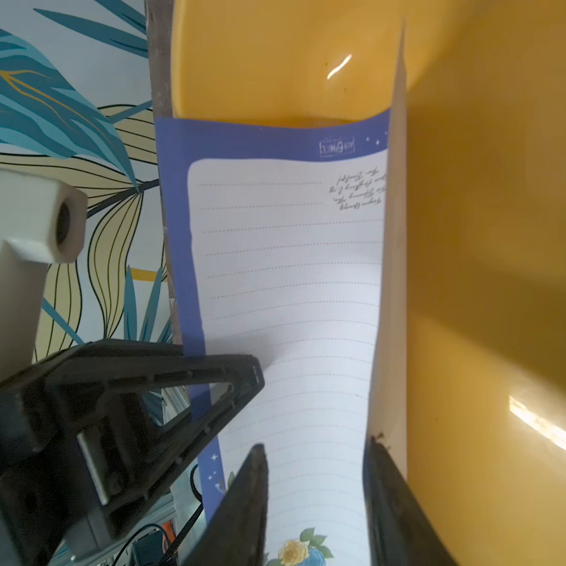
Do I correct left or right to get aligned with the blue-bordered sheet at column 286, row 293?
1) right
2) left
2
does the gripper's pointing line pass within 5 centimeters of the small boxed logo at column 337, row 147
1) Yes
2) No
2
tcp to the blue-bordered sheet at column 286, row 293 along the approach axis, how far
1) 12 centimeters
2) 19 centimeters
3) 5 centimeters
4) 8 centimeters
4
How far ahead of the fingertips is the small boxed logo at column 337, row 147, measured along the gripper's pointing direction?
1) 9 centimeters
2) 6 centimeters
1
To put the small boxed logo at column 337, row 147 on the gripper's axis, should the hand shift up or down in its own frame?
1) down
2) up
2
